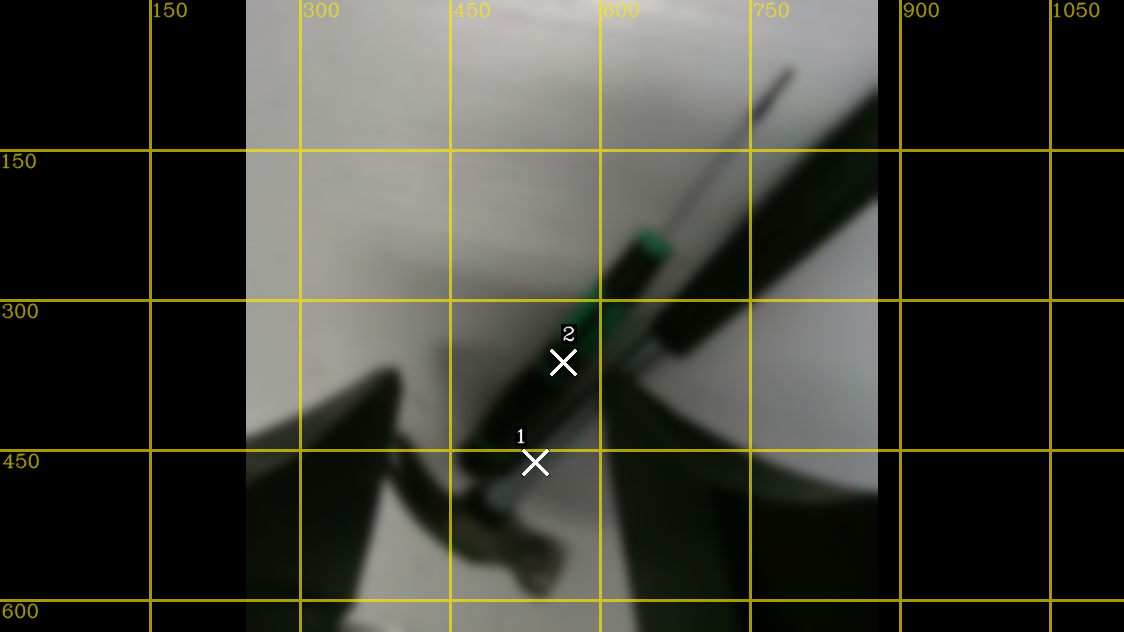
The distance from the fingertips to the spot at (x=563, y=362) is 20 millimetres.
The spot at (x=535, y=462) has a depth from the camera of 173 millimetres.
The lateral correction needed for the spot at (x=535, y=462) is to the right.
